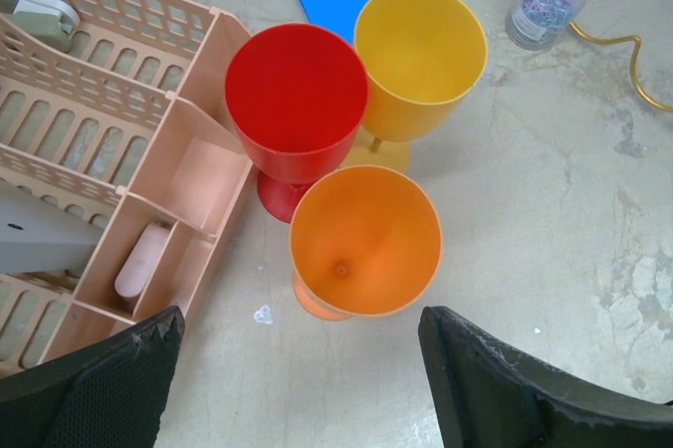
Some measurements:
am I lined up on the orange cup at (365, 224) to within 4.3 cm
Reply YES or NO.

NO

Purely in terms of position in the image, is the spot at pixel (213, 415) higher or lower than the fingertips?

lower

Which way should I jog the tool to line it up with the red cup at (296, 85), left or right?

left

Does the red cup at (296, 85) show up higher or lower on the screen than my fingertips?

higher

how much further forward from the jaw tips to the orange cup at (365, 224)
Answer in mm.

approximately 128 mm

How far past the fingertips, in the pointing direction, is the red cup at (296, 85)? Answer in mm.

approximately 176 mm

